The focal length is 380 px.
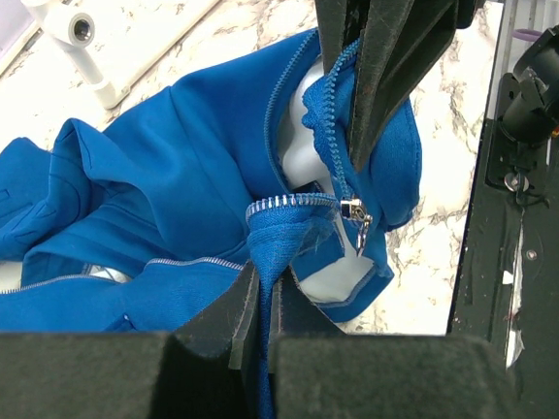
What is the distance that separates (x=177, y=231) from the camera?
0.344m

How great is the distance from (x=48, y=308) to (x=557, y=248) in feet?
1.821

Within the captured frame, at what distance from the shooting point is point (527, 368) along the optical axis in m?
0.391

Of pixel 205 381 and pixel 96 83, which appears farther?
pixel 96 83

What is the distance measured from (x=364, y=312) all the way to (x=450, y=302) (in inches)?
3.95

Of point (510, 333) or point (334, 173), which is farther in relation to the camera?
point (510, 333)

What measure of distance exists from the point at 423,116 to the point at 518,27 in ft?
0.837

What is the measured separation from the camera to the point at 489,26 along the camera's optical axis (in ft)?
2.018

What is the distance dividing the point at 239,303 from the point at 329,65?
0.103m

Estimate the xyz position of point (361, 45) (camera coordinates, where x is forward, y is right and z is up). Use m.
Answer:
(0.143, 0.031, 0.062)

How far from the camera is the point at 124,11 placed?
65.7 centimetres

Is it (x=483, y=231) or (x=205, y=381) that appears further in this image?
(x=483, y=231)

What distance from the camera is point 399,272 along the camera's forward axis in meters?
0.443

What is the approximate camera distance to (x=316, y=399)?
0.030m

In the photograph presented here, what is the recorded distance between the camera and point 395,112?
0.171 meters

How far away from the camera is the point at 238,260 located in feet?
1.236

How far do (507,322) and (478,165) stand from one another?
20.7 centimetres

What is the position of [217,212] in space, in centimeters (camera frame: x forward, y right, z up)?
(36.0, -5.8, -0.3)

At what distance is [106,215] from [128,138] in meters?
0.093

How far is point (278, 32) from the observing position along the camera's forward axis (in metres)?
0.622

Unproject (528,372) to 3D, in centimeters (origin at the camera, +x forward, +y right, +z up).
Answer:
(38.9, 26.4, -17.4)

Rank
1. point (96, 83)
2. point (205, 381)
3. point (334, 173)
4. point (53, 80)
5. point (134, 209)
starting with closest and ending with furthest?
point (205, 381)
point (334, 173)
point (134, 209)
point (96, 83)
point (53, 80)

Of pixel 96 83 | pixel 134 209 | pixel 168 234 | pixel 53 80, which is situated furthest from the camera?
pixel 53 80
